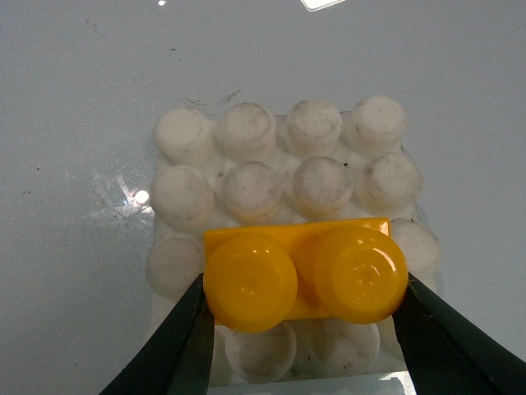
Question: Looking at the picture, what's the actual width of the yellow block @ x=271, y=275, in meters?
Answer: It measures about 0.027 m.

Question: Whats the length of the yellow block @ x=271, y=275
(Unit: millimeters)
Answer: Maybe 51 mm.

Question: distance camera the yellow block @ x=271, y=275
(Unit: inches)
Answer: Somewhere near 3.2 in.

